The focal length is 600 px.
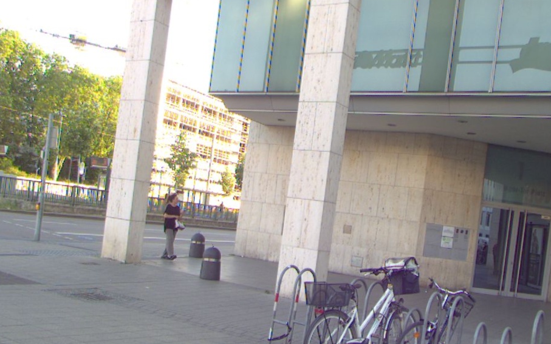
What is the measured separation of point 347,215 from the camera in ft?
58.2

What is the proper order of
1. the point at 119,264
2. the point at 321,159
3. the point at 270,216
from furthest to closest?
the point at 270,216
the point at 119,264
the point at 321,159

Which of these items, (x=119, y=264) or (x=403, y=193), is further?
(x=403, y=193)

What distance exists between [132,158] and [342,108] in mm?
5440

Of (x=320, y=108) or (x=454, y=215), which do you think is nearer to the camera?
(x=320, y=108)

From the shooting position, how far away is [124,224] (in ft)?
46.5

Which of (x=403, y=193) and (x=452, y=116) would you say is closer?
(x=452, y=116)

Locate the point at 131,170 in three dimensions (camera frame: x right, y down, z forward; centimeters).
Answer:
(-336, -3, 1423)

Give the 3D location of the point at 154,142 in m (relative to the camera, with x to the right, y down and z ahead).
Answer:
(-2.88, -0.67, 14.58)

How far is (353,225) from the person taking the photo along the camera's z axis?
17.6m

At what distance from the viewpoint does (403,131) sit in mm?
16873

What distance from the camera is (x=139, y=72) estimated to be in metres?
14.5

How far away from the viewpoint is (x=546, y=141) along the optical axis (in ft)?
50.3

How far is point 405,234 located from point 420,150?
2.31 m

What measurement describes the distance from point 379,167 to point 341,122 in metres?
6.11

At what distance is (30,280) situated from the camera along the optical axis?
10.2 m

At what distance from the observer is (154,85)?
1450 centimetres

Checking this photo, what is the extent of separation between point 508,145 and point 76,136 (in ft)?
99.8

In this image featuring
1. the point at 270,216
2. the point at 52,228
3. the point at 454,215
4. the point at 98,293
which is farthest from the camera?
the point at 52,228

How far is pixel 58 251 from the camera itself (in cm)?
1496

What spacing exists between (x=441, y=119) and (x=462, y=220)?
3.57 m

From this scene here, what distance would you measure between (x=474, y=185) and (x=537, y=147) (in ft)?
6.32

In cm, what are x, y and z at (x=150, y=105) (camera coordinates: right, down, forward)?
(-293, -148, 1447)
